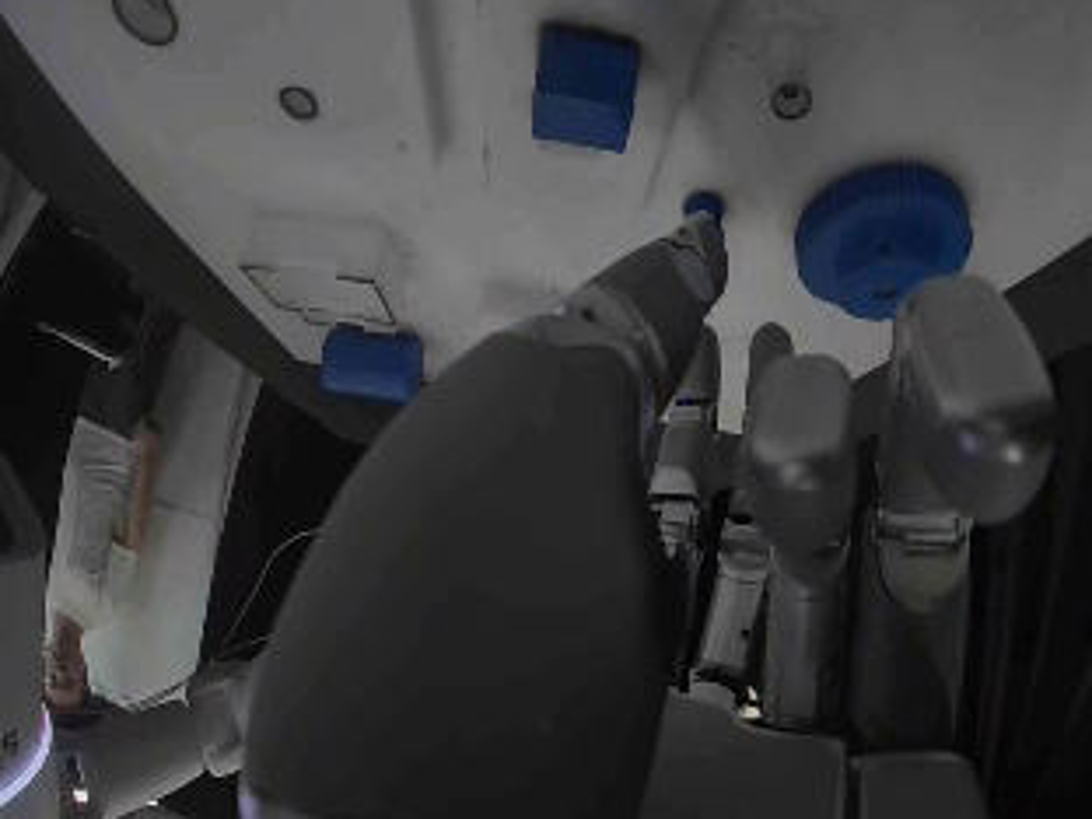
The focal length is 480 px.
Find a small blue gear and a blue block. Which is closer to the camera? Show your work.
Small blue gear: pixel (876, 232), depth ≈ 12.5 cm
Blue block: pixel (586, 82), depth ≈ 9.0 cm
Comparison: 9.0 < 12.5
Closer: blue block
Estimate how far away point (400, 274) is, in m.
0.21
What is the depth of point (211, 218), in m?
0.18
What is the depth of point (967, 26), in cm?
7.5
